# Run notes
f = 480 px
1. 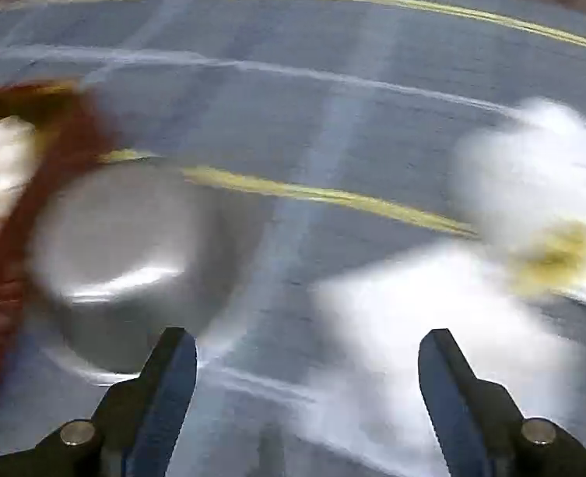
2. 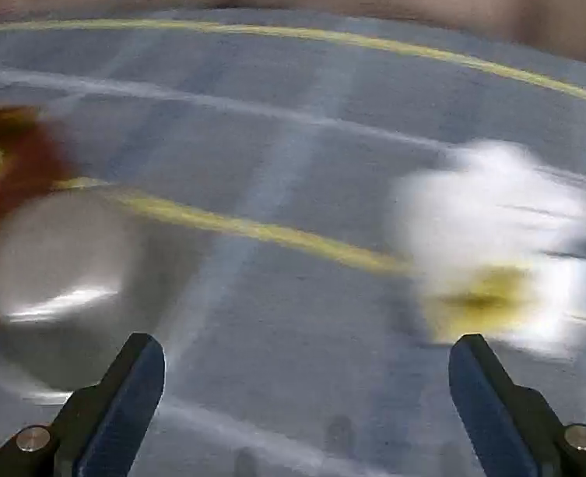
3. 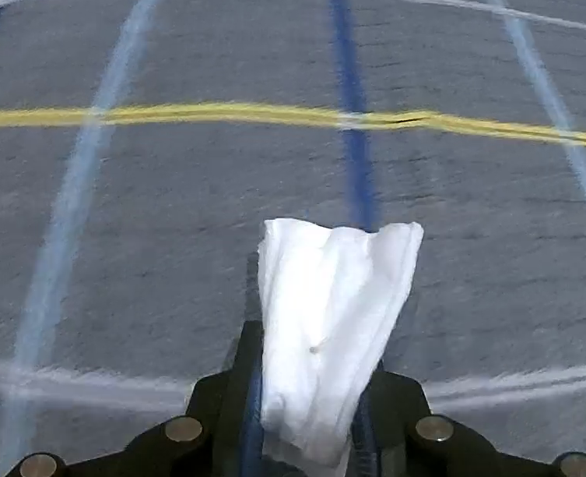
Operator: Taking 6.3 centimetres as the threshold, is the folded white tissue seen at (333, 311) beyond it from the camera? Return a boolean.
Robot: true
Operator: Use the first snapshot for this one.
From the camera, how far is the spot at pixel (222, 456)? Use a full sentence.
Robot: The estimated depth of the spot at pixel (222, 456) from the camera is 18.2 centimetres.
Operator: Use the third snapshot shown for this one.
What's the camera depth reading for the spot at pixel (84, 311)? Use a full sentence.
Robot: The spot at pixel (84, 311) appears at a camera distance of 13.9 centimetres.
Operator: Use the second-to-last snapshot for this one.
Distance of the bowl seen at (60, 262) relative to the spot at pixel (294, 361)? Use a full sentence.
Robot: The direct distance between the spot at pixel (294, 361) and the bowl seen at (60, 262) works out to 11.9 centimetres.
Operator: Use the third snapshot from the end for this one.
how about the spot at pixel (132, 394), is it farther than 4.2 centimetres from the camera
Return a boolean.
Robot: true
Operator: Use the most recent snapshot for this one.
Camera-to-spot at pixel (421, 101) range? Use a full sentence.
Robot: The z-distance from the camera to the spot at pixel (421, 101) is 19.6 centimetres.
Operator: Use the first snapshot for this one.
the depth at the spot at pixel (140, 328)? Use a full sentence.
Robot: The distance between the camera and the spot at pixel (140, 328) comes out to 19.9 centimetres.
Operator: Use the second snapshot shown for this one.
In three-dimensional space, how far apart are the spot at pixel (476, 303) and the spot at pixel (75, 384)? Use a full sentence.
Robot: Measured point to point, the spot at pixel (476, 303) and the spot at pixel (75, 384) are 18.8 centimetres apart.
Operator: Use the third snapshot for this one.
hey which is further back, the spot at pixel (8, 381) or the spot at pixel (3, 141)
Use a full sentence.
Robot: As for the spot at pixel (8, 381) and the spot at pixel (3, 141), the farther away is the spot at pixel (3, 141).
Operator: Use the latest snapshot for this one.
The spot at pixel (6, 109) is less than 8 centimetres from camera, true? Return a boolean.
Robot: false
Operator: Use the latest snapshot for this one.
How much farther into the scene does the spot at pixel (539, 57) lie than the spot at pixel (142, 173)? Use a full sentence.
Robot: The offset in depth of the spot at pixel (539, 57) relative to the spot at pixel (142, 173) is 5.7 centimetres.
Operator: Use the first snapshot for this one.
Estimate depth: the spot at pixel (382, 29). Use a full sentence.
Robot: The z-distance from the camera to the spot at pixel (382, 29) is 35.5 centimetres.
